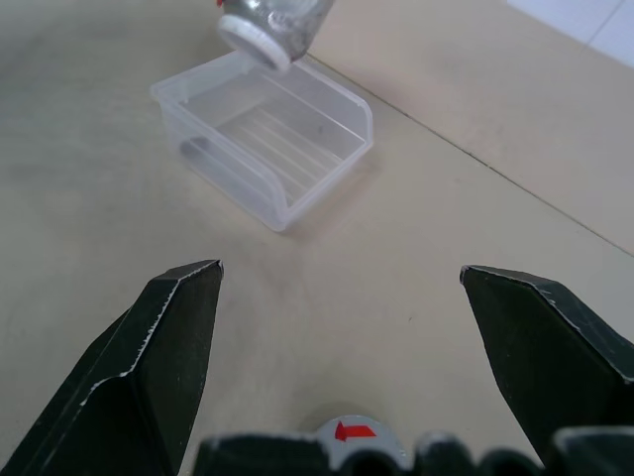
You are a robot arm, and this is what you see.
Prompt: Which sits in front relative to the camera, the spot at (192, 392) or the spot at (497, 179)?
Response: the spot at (192, 392)

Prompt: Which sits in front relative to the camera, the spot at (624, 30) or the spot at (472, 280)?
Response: the spot at (472, 280)

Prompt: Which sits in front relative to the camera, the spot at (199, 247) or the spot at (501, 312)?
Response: the spot at (501, 312)

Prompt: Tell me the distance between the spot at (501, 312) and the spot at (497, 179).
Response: 28cm

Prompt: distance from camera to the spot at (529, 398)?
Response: 7cm

